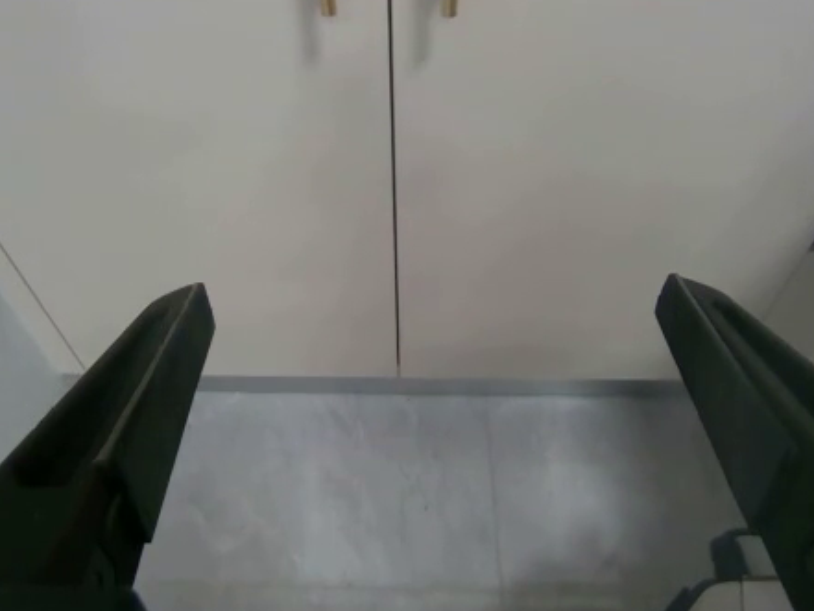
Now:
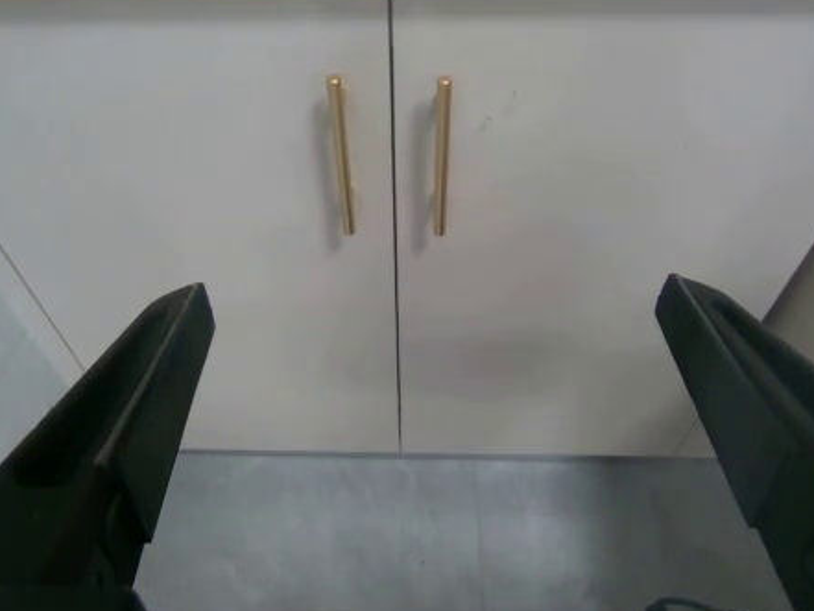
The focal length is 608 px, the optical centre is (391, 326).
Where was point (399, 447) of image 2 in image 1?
[398, 372]
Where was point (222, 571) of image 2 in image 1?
[188, 520]
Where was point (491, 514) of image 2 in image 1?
[507, 454]
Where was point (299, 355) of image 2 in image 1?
[273, 235]
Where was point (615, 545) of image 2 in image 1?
[653, 488]
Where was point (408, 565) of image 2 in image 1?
[410, 512]
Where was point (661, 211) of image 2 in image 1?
out of view
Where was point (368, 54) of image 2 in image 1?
out of view
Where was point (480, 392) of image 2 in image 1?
[495, 290]
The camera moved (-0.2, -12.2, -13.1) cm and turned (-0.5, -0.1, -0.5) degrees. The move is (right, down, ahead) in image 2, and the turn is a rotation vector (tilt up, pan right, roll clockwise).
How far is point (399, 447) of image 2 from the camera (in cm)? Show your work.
Same point in image 1: (398, 372)
Lens distortion: small
Without the rotation = (398, 372) rotated by (0.5, 0.1, 0.5) degrees = (399, 367)
Parallax in y = 367 - 447 = -80 px
Pixels from centre = 367 - 326 = 41 px
Depth = (focal length * move down - pixels from centre * move ahead) / parallax = (608 * (-12.2) - 41 * (-13.1)) / (-80) = (-7417.6 - (-537.1)) / (-80) = -6880.5 / (-80) = 86.0 cm
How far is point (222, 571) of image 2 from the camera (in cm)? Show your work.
Same point in image 1: (188, 520)
Lens distortion: small
Without the rotation = (188, 520) rotated by (0.5, 0.1, 0.5) degrees = (188, 512)
Parallax in y = 512 - 571 = -59 px
Pixels from centre = 512 - 326 = 186 px
Depth = (focal length * move down - pixels from centre * move ahead) / parallax = (608 * (-12.2) - 186 * (-13.1)) / (-59) = (-7417.6 - (-2436.6)) / (-59) = -4981 / (-59) = 84.4 cm
